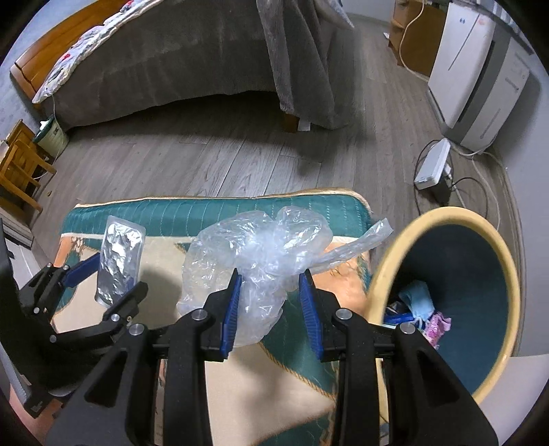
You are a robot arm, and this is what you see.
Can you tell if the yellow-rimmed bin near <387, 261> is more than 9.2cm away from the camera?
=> Yes
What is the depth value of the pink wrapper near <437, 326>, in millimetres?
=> Estimated at 257mm.
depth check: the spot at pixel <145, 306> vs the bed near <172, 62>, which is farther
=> The bed near <172, 62>, I'd say.
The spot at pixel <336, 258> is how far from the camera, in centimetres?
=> I'd estimate 14.1cm.
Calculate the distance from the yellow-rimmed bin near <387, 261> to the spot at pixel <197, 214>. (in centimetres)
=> I get 20.1cm.
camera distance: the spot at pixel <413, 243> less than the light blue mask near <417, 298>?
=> Yes
